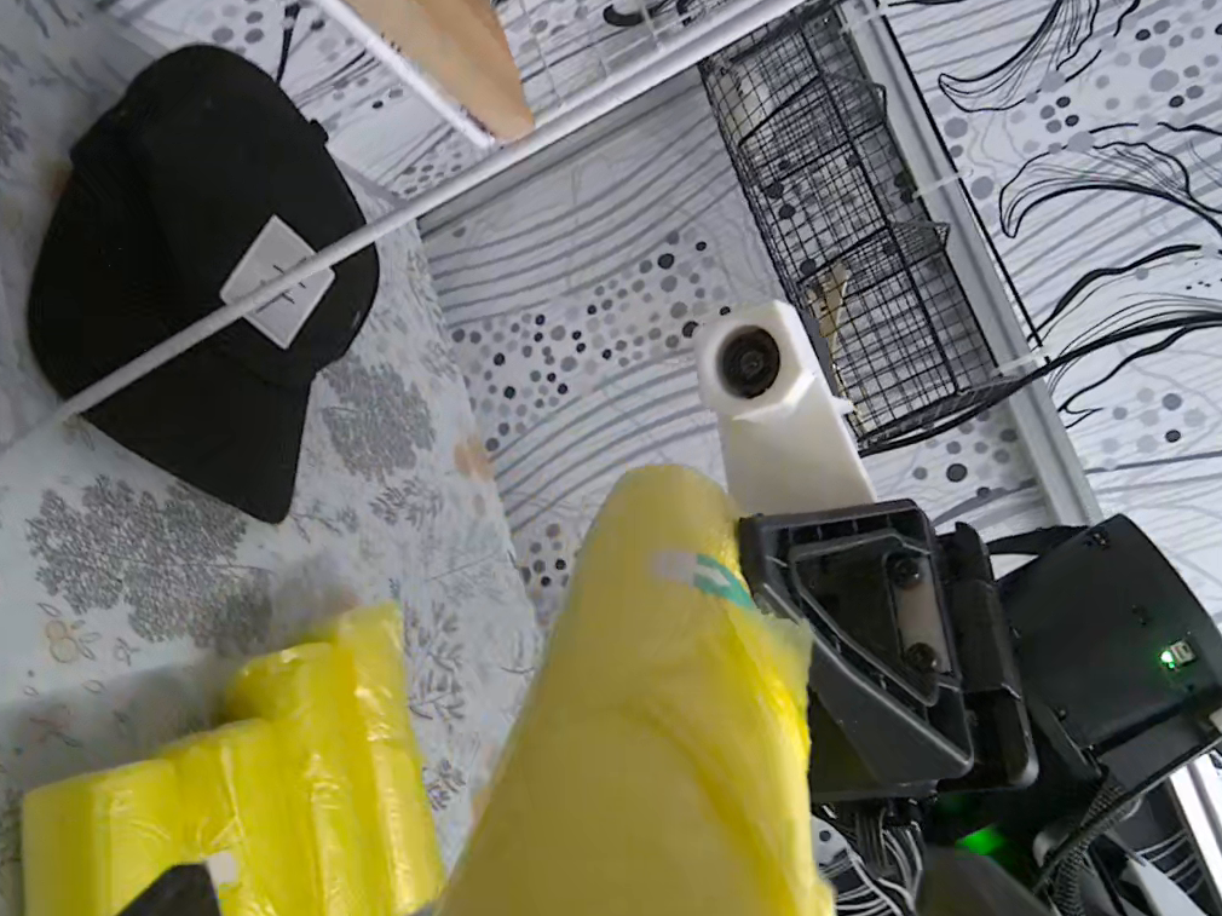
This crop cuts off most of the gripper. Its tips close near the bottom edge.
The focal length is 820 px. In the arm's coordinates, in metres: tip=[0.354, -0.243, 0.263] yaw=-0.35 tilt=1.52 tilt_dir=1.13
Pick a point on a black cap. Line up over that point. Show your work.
Black cap: at (191, 266)
Going straight down, the gripper lands: left of the picture
Error right in the picture ~ -0.032 m, ignoring height (the point only appears right of the landing spot because of the viewpoint)
Error up in the picture ~ 0.318 m
Picture right, in the arm's axes = (cos(yaw), sin(yaw)) = (cos(-0.35), sin(-0.35)) = (0.939, -0.343)
Picture up, in the arm's axes = (-sin(yaw), cos(yaw)) = (0.343, 0.939)
Move = error right * picture right + error up * picture up = -0.032 * (0.939, -0.343) + 0.318 * (0.343, 0.939) = (0.079, 0.310) m
New position = tip + move = (0.354, -0.243) + (0.079, 0.310) = (0.433, 0.067) m
Distance to move = sqrt(0.079**2 + 0.310**2) = 0.320 m
Lined up before the move (within 0.02 m)? 0.320 >= 0.02, so no
